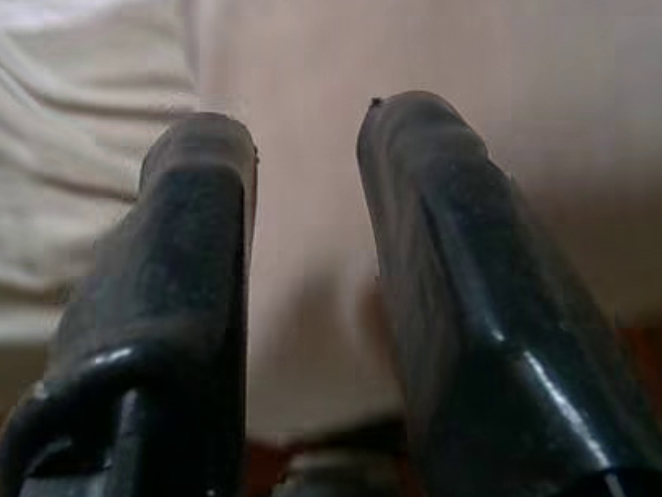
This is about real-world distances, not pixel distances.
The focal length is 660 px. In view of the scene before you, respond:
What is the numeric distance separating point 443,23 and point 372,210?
48mm

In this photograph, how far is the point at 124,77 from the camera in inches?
9.92

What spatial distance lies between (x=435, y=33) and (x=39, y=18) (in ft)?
0.663

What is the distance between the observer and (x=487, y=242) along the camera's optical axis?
0.206 ft

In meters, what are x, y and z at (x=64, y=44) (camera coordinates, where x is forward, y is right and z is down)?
(0.256, -0.110, -0.084)

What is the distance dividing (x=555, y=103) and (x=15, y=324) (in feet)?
0.771

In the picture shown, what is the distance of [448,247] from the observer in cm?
6.4

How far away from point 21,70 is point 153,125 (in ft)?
0.209

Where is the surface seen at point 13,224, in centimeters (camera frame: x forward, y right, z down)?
(25.9, -13.0, -0.9)

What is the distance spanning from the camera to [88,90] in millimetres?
254

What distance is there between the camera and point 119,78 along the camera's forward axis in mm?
252

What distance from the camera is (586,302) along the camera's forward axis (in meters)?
0.063

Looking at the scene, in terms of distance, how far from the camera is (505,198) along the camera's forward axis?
6.7 cm

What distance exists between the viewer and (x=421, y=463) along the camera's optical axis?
73mm

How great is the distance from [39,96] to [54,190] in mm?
40

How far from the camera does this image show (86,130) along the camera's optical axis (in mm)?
254

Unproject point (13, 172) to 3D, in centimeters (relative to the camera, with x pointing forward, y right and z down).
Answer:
(25.8, -13.0, -3.1)
